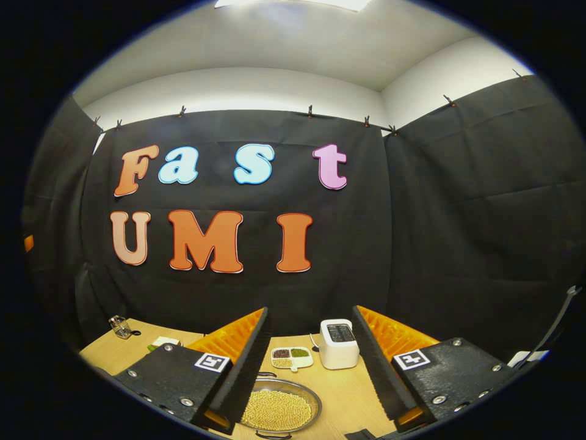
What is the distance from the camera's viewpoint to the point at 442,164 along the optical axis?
0.695m

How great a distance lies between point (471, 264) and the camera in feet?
1.630

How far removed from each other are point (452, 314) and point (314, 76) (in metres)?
2.702

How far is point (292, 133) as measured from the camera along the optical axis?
0.976 metres

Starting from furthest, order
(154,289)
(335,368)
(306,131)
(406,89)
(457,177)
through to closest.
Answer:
(406,89)
(306,131)
(154,289)
(457,177)
(335,368)

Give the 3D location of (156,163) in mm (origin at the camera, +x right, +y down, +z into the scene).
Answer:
(-740, -345, 821)

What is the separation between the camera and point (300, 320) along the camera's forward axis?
0.852 m

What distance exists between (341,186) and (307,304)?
0.697 meters

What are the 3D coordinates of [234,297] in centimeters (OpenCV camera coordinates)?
(-28.0, 41.0, 82.4)

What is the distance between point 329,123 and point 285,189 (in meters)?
0.571

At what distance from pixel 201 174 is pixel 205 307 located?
719 millimetres

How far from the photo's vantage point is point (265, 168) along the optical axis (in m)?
0.909

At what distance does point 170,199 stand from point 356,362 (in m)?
1.081

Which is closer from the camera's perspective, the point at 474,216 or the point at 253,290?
the point at 474,216

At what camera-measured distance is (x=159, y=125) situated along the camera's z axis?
844 mm

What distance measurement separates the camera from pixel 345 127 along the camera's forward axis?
105.6 centimetres

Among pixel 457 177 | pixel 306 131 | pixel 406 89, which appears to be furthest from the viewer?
pixel 406 89

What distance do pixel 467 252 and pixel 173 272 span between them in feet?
4.225

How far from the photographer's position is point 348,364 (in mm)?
445

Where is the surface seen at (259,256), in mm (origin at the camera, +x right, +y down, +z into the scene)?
(-154, 190, 870)

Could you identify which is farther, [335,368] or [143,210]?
[143,210]

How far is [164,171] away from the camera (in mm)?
819
